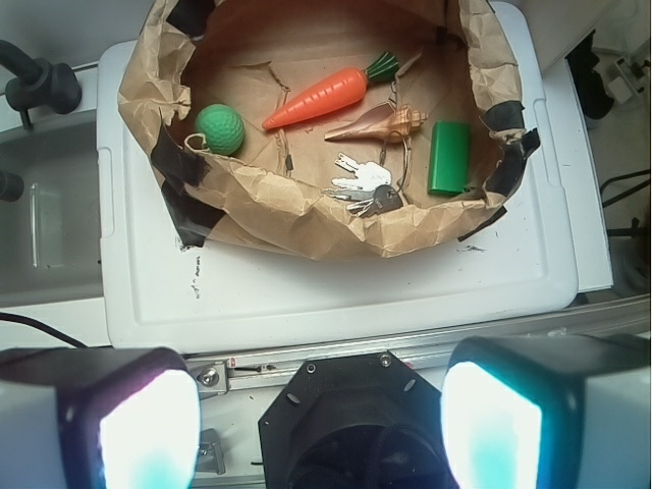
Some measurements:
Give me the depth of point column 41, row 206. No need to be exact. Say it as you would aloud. Thirty-one centimetres.
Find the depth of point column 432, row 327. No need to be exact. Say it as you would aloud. Twenty-eight centimetres.
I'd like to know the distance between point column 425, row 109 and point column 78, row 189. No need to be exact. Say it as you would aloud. Thirty-three centimetres.
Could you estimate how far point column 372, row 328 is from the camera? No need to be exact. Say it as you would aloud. Twenty-eight centimetres.
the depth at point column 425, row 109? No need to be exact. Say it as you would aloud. Thirty centimetres.
